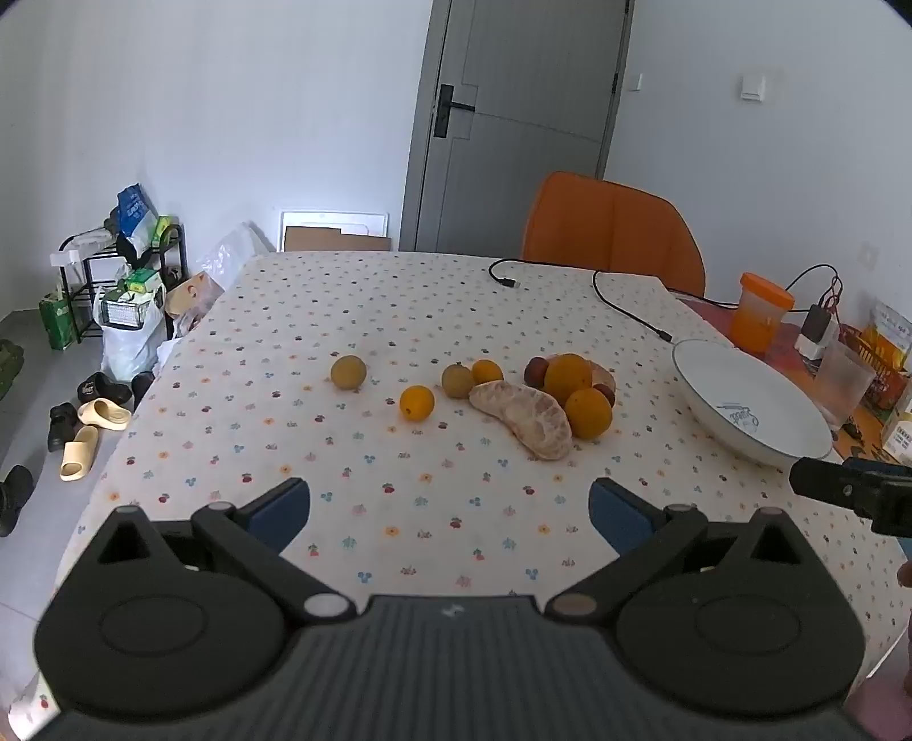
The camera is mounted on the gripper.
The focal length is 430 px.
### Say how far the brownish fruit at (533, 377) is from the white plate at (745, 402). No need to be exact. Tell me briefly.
Roughly 271 mm in a straight line.

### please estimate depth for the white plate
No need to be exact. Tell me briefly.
The depth is 405 mm.

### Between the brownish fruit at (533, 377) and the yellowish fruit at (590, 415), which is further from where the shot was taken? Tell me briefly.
That would be the brownish fruit.

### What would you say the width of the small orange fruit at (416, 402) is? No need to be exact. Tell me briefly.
Maybe 26 mm.

